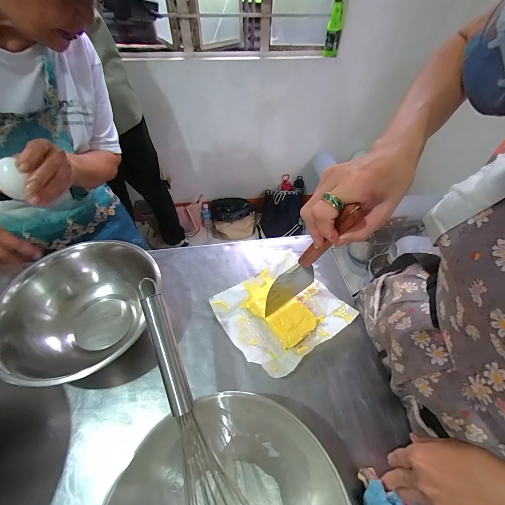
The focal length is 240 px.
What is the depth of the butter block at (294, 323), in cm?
43.6
